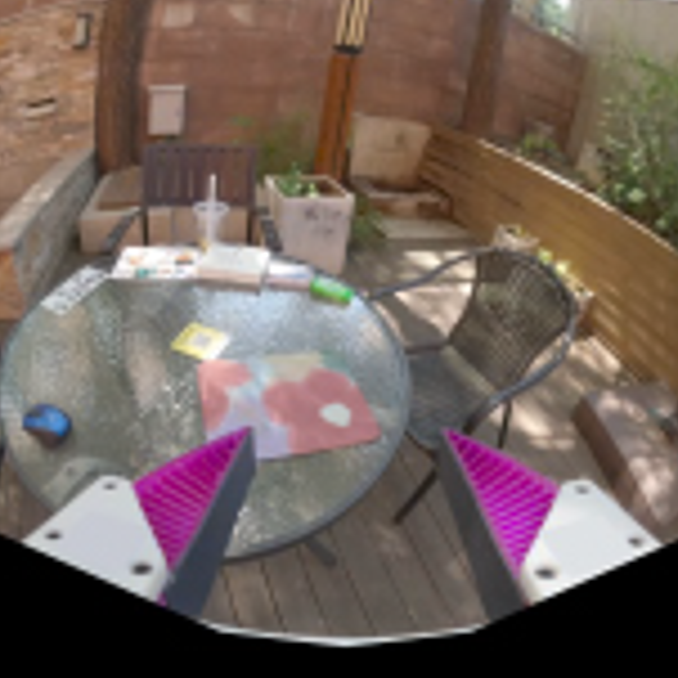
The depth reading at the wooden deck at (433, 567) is 3.5 feet.
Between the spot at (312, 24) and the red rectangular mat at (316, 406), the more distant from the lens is the spot at (312, 24).
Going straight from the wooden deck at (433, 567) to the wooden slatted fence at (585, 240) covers 7.5 feet.
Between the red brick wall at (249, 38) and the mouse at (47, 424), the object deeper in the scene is the red brick wall.
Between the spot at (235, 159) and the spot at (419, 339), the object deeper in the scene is the spot at (419, 339).
